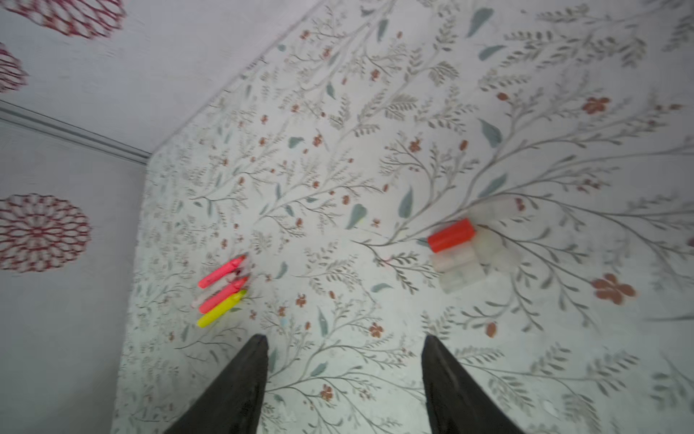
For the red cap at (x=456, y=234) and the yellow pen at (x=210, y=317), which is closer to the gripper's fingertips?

The red cap

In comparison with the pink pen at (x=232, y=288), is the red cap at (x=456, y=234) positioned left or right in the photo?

Right

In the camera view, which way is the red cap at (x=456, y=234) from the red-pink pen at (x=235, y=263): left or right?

Right

